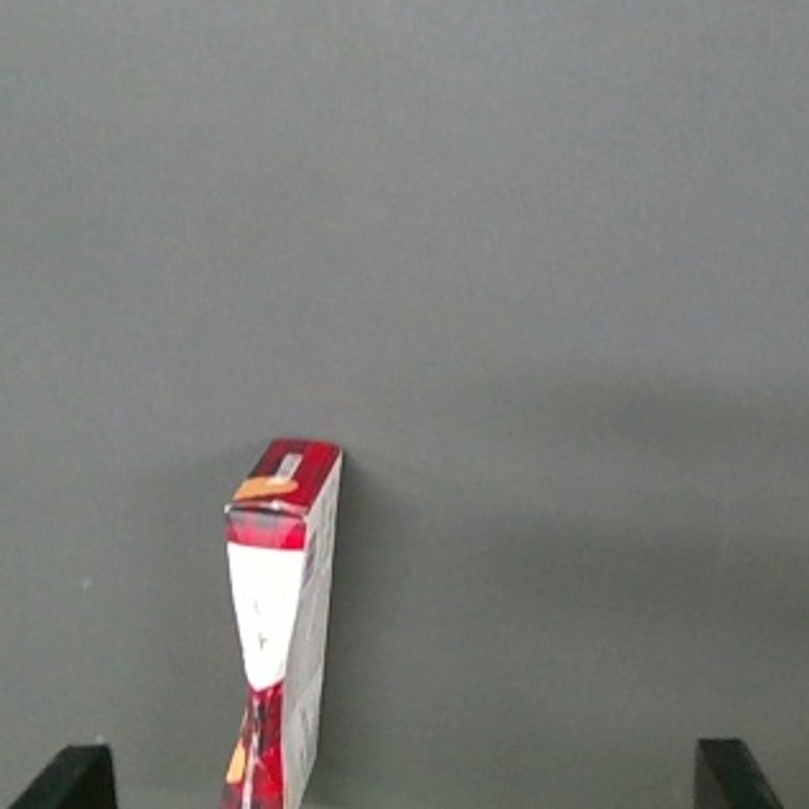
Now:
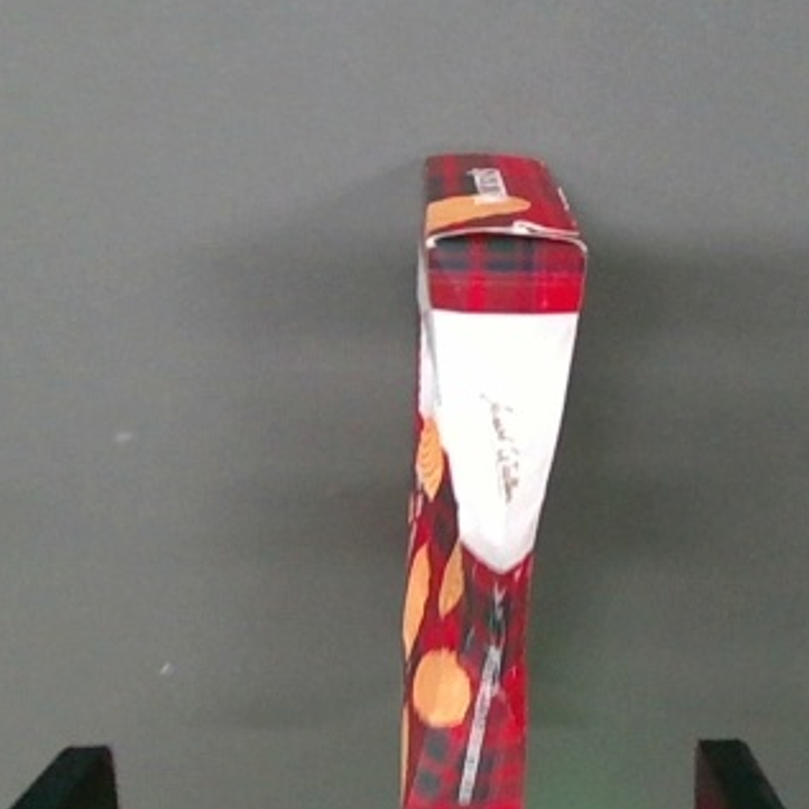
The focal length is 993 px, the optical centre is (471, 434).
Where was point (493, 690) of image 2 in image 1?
[255, 761]
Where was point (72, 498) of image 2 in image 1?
[52, 619]
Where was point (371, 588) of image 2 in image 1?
[235, 698]
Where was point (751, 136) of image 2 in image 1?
[469, 442]
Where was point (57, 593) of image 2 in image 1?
[36, 679]
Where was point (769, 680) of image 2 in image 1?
[505, 795]
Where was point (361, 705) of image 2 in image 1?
[226, 781]
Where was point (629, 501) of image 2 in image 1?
[403, 658]
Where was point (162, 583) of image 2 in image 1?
[102, 680]
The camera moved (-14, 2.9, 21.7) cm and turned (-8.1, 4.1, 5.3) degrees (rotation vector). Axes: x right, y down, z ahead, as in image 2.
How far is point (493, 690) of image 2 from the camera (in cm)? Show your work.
Same point in image 1: (255, 761)
Lens distortion: small
Without the rotation = (255, 761) rotated by (8.1, -4.1, -5.3) degrees = (213, 637)
Disparity in x = 213 - 493 = -280 px
Pixels from centre = 213 - 471 = -258 px
Depth = (focal length × move right - pixels from centre × move ahead) / disparity = (993 × (-14) - (-258) × 21.7) / (-280) = (-13902 - (-5598.6)) / (-280) = -8303.4 / (-280) = 29.7 cm
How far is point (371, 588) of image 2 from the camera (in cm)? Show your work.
Same point in image 1: (235, 698)
Lens distortion: small
Without the rotation = (235, 698) rotated by (8.1, -4.1, -5.3) degrees = (185, 579)
Disparity in x = 185 - 371 = -186 px
Pixels from centre = 185 - 471 = -286 px
Depth = (focal length × move right - pixels from centre × move ahead) / disparity = (993 × (-14) - (-286) × 21.7) / (-186) = (-13902 - (-6206.2)) / (-186) = -7695.8 / (-186) = 41.4 cm
